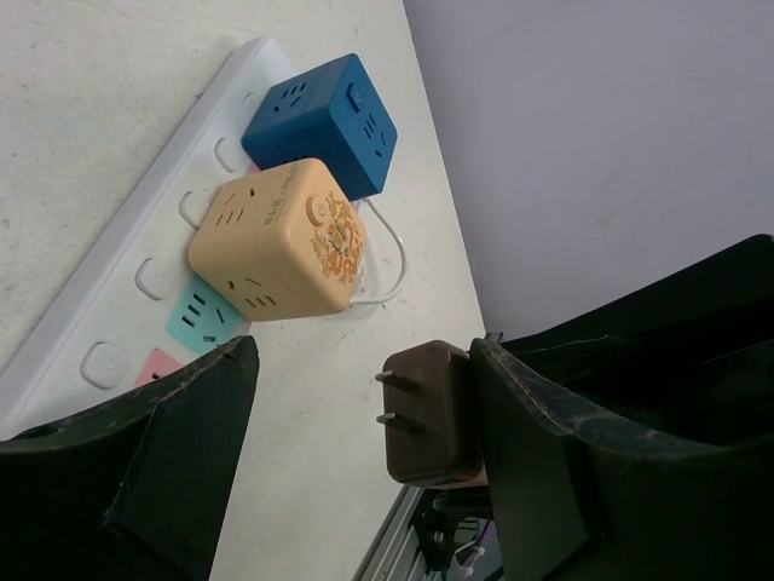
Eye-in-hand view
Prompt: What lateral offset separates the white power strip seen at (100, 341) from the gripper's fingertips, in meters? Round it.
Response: left 0.10

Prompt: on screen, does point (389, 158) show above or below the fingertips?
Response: above

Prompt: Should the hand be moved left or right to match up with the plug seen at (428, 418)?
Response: right

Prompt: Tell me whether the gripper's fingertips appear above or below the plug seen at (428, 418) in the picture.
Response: above

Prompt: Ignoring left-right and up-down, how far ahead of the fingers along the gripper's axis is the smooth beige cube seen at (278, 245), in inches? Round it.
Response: 2

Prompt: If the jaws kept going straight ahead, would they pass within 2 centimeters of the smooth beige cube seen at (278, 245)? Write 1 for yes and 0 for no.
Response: 0

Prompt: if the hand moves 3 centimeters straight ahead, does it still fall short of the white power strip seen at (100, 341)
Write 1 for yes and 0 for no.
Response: 0

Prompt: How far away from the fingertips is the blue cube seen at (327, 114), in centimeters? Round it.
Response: 14

